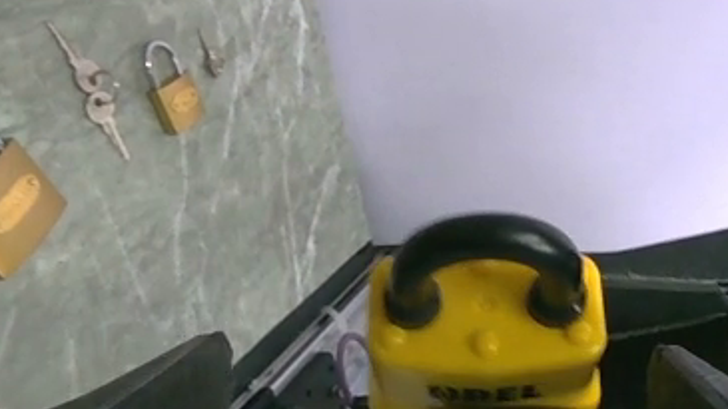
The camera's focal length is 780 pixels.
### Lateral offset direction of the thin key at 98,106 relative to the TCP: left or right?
left

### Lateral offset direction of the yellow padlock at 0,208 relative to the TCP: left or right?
left

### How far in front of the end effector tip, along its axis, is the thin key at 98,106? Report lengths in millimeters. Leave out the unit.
275

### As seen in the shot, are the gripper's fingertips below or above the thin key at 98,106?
below

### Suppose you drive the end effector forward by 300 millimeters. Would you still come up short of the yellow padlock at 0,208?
no

